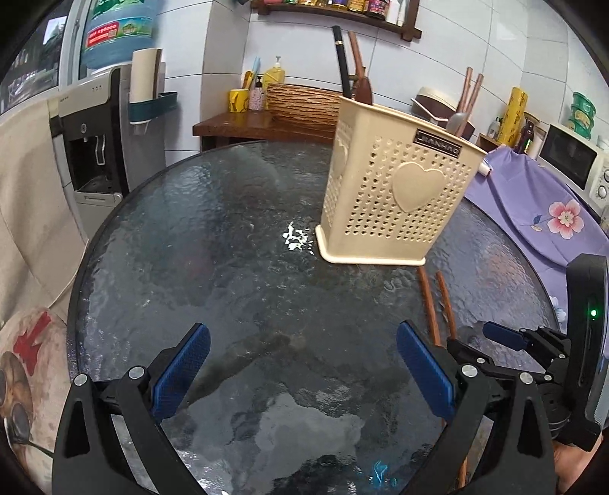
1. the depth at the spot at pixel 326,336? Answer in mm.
I'd say 179mm.
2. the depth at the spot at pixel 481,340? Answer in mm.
I'd say 187mm.
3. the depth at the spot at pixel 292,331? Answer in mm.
I'd say 178mm.
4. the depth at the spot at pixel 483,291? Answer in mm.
I'd say 245mm.
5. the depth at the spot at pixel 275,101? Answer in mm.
I'd say 648mm.
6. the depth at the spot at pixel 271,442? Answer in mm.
I'd say 112mm.
